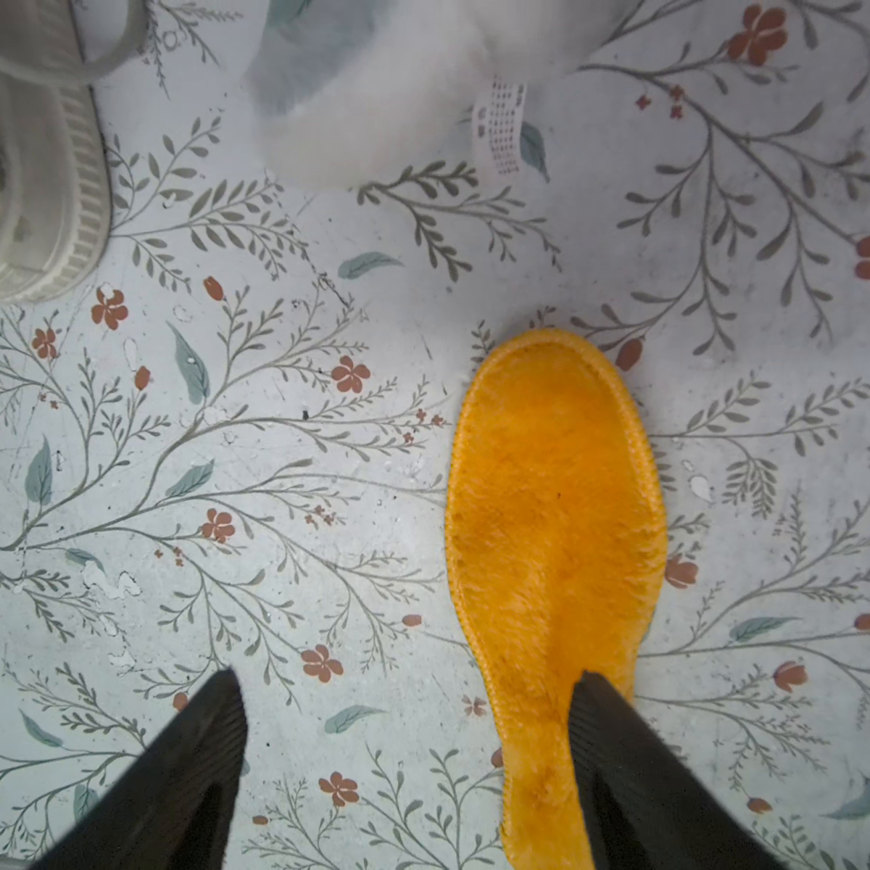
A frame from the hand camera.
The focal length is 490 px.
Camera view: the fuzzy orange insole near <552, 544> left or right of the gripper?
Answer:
right
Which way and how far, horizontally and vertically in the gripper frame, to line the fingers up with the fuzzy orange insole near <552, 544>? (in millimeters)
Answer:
52 to the right and 29 down
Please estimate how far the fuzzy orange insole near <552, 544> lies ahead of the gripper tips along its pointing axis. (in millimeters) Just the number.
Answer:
80
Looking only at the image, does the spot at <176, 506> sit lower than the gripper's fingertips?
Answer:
no
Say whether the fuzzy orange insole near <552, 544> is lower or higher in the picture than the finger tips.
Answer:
higher
